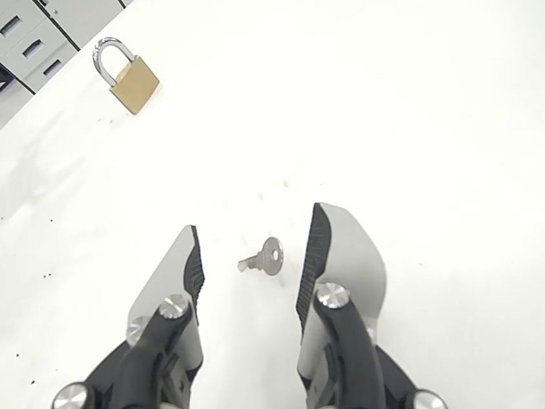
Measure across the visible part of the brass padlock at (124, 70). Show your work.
Real size ≈ 3.8 cm
Opposite edges: (109, 85), (139, 57)
Size in pixels = √((139 - 109)² + (85 - 57)²) = 41 px
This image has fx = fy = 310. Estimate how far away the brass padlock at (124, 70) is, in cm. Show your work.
Depth = focal length · real size / size in pixels = 310 · 3.8 / 41 = 28.7 cm
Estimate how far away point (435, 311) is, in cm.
12.5
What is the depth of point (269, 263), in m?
0.161
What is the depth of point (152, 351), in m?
0.074
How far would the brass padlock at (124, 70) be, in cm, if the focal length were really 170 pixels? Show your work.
Depth = focal length · real size / size in pixels = 170 · 3.8 / 41 = 15.8 cm
